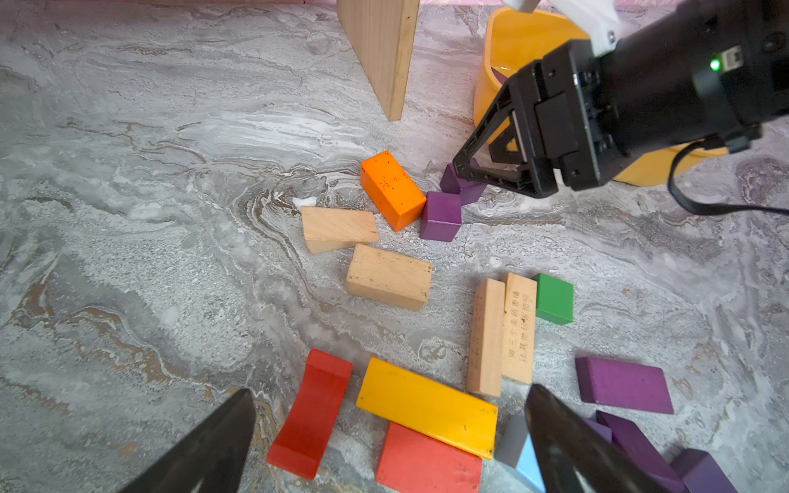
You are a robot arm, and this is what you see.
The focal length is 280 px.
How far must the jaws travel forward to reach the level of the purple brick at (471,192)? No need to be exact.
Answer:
0.18 meters.
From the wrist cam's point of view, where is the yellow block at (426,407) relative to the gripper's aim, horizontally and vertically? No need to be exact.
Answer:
Right 0.02 meters and down 0.08 meters.
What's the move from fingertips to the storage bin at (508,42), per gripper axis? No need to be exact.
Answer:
Right 0.14 meters, up 0.14 meters and forward 0.34 meters.
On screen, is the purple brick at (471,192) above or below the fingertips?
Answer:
Above.
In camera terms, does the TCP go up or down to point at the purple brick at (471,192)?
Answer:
Up.
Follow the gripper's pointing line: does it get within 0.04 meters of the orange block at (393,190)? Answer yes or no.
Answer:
Yes.
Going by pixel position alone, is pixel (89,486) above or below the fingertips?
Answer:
Below.
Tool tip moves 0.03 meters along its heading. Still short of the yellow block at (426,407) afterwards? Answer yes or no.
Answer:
Yes.
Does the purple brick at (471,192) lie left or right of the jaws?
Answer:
Right.
